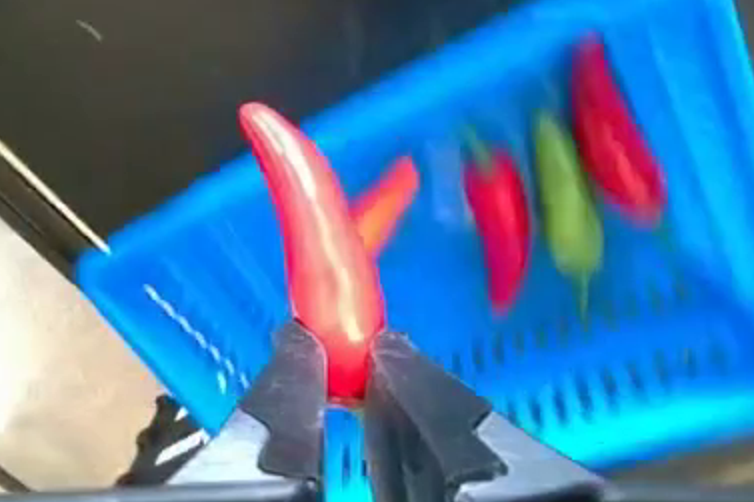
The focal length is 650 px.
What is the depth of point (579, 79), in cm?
16.3
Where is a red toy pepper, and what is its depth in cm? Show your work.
Location: (491, 177)
Opposite edges: (483, 143), (518, 288)
Size in the image = sqrt((518 - 483)^2 + (288 - 143)^2) = 149 px
Actual size: about 4.7 cm
Distance = focal length * actual size / size in the image = 650 * 4.7 / 149 = 20.5 cm
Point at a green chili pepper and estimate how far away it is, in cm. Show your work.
Location: (571, 221)
Opposite edges: (542, 218), (592, 206)
Size in the image = sqrt((592 - 542)^2 + (218 - 206)^2) = 51 px
Actual size: about 1.3 cm
Distance = focal length * actual size / size in the image = 650 * 1.3 / 51 = 16.6 cm
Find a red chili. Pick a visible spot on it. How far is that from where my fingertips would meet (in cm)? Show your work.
Where the fingertips would meet: pixel (355, 359), depth: about 10.9 cm
Red chili: pixel (335, 287), depth: about 10.4 cm
Ahead = object depth - fingertip depth = 10.4 - 10.9 = -0.5 cm
Right of the fingertips: about -0.4 cm
Down from the fingertips: about -1.2 cm
Straight-line distance = sqrt(ahead^2 + right^2 + down^2) = sqrt((-0.5)^2 + (-0.4)^2 + (-1.2)^2) = 1.4 cm
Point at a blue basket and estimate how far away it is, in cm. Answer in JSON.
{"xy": [695, 363], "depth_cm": 17.2}
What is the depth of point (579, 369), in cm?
19.6
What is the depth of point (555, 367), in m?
0.202
